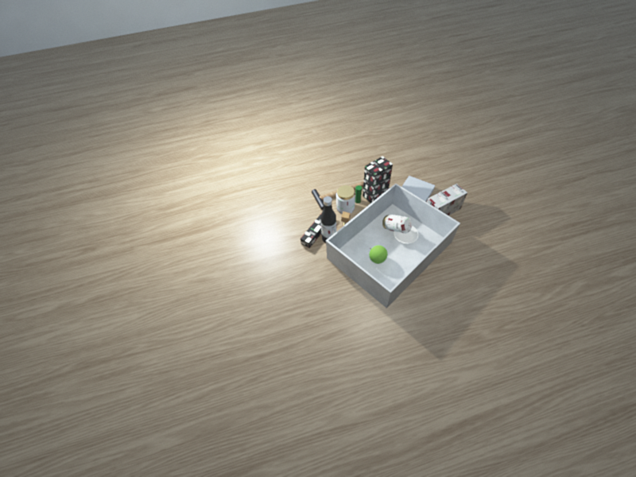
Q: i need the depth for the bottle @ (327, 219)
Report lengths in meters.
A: The photo places the bottle @ (327, 219) at a depth of 1.30 m.
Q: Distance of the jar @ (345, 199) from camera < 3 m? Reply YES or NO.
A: YES
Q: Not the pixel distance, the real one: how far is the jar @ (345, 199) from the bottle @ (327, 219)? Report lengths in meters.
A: Measured in 3D, the distance from the jar @ (345, 199) to the bottle @ (327, 219) is 0.17 m.
